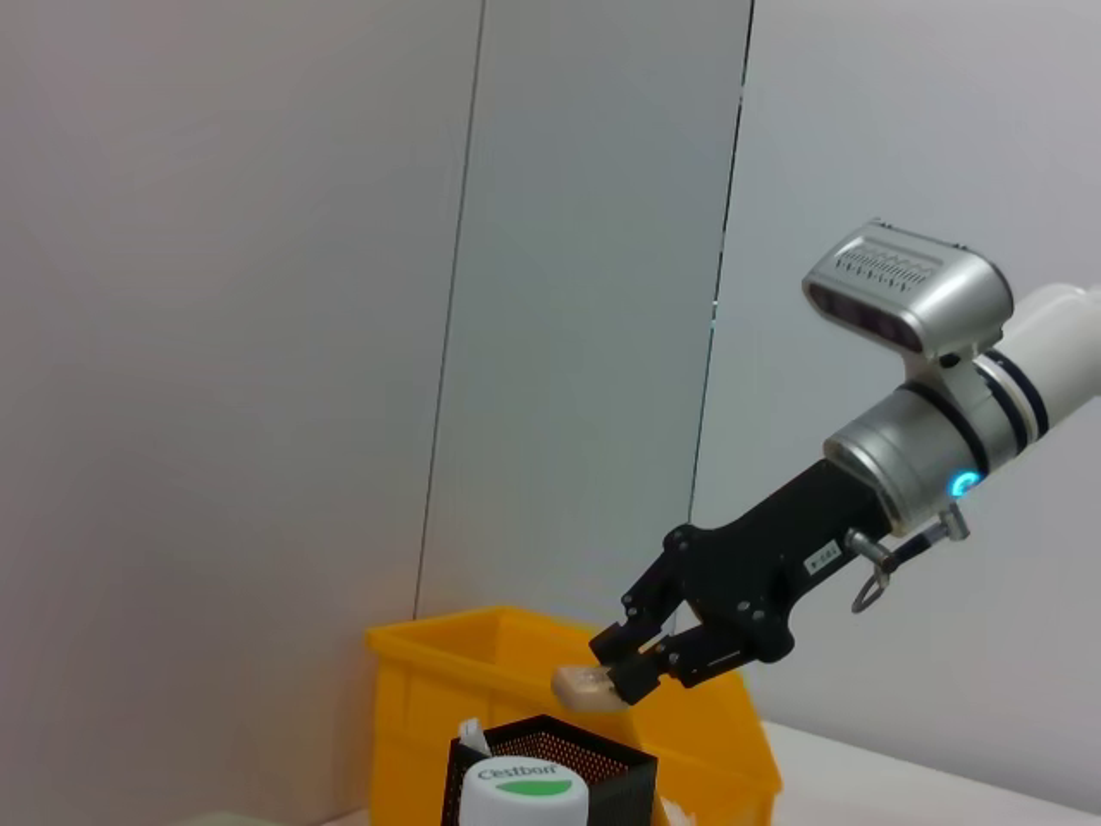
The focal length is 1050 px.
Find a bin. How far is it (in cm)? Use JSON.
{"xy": [453, 670], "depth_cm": 59.1}
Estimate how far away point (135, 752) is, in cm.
51.5
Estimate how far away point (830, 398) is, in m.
0.959
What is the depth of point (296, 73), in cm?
54.6
